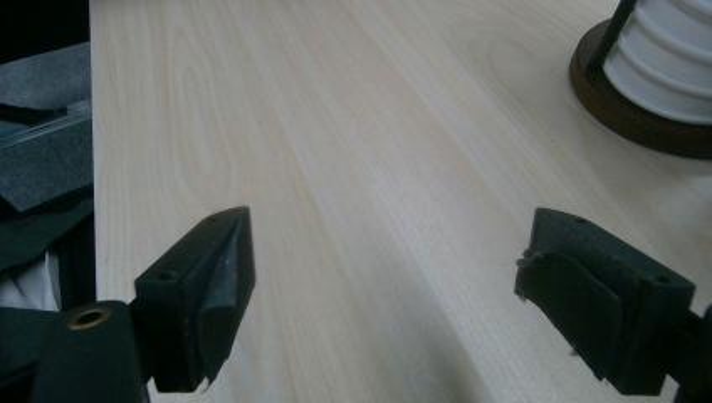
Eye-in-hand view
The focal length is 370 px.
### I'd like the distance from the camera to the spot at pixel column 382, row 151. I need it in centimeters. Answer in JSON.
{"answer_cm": 19.5}

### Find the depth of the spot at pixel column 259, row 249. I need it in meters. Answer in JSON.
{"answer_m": 0.170}

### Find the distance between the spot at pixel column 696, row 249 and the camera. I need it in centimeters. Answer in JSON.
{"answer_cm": 15.3}

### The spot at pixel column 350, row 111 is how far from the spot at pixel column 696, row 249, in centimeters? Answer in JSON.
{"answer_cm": 17.5}

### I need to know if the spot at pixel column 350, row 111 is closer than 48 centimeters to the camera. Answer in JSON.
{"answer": true}

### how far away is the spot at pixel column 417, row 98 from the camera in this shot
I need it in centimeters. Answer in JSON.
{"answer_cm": 21.5}

